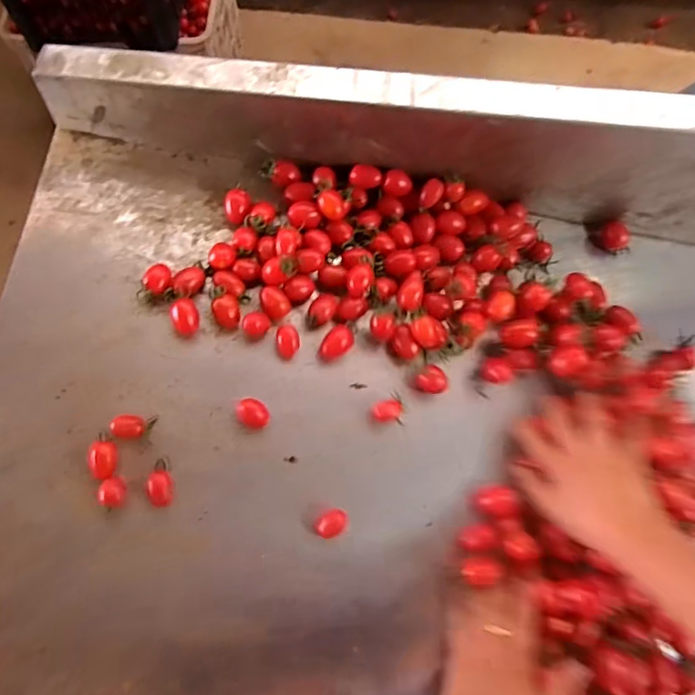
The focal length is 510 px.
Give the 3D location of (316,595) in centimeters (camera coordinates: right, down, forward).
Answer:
(-3.3, 23.7, 49.5)

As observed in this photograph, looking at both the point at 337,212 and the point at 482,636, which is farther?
the point at 337,212

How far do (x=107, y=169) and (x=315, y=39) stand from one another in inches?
40.56

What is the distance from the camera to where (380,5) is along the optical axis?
1613mm

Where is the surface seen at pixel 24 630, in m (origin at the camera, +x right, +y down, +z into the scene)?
(-0.290, 0.253, 0.430)

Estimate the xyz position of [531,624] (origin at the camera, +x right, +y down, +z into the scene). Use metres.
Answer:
(0.159, 0.245, 0.481)

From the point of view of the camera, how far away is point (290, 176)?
58.5 centimetres

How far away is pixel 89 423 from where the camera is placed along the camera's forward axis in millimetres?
488

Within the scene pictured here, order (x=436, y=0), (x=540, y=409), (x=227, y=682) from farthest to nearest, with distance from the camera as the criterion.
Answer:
(x=436, y=0) > (x=540, y=409) > (x=227, y=682)

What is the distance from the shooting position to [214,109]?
51.6 cm

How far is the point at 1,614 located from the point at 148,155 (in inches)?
19.41

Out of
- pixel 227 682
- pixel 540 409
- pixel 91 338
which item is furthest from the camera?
pixel 540 409

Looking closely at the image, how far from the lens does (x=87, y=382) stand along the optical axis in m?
0.501

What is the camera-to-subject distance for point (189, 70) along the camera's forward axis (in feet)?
1.613

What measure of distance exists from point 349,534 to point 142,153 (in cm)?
48.1

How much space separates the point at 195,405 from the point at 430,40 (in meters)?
1.280

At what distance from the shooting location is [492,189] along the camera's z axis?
1.996 feet

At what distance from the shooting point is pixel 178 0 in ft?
3.521

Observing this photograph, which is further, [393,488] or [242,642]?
[393,488]

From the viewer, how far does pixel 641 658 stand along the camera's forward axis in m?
0.523

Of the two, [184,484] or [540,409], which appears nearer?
[184,484]

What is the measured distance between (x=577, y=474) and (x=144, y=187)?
0.542 metres

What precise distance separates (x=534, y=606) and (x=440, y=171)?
17.22 inches
